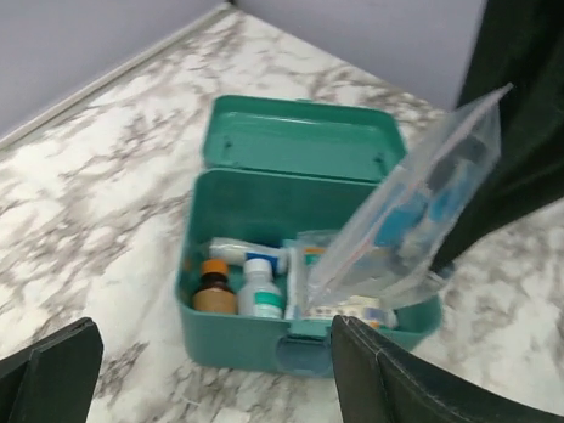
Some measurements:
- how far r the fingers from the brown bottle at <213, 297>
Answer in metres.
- 0.317 m
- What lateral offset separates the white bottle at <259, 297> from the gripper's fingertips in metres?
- Right 0.030 m
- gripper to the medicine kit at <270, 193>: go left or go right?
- Right
